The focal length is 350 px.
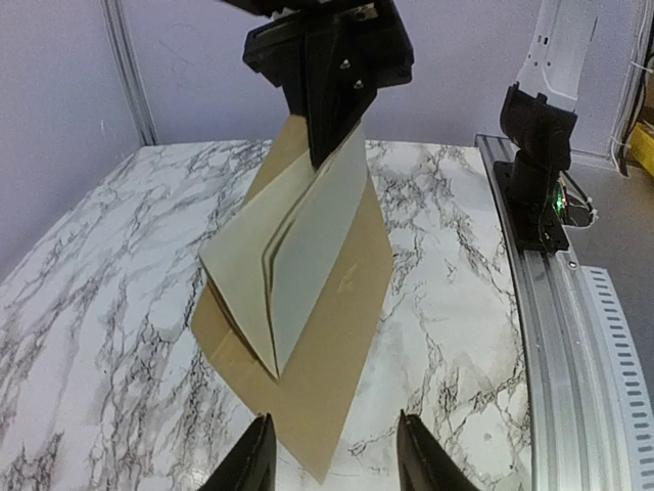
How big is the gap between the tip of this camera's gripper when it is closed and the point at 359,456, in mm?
148

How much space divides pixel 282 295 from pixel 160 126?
759 mm

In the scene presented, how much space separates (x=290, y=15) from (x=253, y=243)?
0.497 ft

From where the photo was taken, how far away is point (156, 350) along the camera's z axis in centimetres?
28.5

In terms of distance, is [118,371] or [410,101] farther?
[410,101]

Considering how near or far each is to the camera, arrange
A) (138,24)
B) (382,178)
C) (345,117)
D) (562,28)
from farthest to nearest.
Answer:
(138,24), (382,178), (562,28), (345,117)

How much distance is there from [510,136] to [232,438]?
416mm

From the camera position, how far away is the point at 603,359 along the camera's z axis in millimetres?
236

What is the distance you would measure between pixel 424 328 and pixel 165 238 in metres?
0.333

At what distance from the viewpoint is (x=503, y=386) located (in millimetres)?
237

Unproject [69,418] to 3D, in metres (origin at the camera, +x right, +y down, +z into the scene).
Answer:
(-0.242, 0.153, 0.228)

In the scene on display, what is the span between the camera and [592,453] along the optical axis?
0.181 m

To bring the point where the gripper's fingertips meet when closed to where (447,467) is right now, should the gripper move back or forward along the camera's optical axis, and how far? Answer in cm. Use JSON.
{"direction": "back", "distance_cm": 3.0}

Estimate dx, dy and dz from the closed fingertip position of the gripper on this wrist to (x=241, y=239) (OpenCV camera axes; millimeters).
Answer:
(-33, -58, 26)

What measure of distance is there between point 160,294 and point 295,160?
0.255 m

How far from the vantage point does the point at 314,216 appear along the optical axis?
0.563ft

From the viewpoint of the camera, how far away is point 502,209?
406 mm

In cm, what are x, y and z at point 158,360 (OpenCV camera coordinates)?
(-15.9, 9.8, 27.7)

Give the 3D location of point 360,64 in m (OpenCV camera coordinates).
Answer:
(0.016, -0.116, 0.193)

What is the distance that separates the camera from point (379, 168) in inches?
19.35

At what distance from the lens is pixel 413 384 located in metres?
0.249

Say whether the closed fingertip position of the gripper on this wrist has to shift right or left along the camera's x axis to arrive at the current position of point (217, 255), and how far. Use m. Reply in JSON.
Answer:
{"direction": "left", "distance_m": 0.039}

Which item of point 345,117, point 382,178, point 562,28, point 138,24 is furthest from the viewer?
point 138,24

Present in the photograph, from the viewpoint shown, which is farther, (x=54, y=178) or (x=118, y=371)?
(x=54, y=178)

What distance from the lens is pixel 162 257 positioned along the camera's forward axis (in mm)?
384

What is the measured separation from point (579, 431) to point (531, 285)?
155 mm
